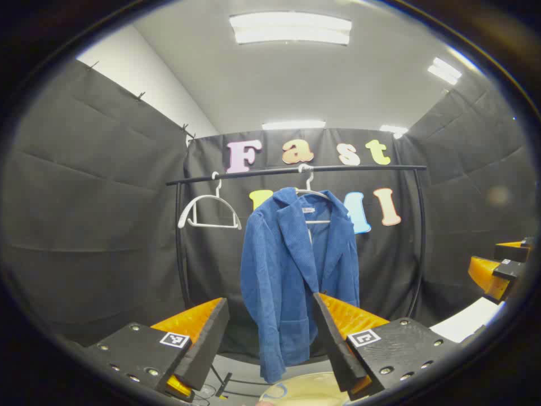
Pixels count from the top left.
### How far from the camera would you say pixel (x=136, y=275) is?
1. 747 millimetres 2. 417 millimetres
1

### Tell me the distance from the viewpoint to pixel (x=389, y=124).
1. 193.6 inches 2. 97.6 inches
2

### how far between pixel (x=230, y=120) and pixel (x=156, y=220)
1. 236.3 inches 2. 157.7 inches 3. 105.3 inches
3

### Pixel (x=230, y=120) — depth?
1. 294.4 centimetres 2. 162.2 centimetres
1

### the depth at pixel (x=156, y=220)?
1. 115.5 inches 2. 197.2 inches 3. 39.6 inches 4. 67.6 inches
3

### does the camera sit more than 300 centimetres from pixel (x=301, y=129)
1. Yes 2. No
2

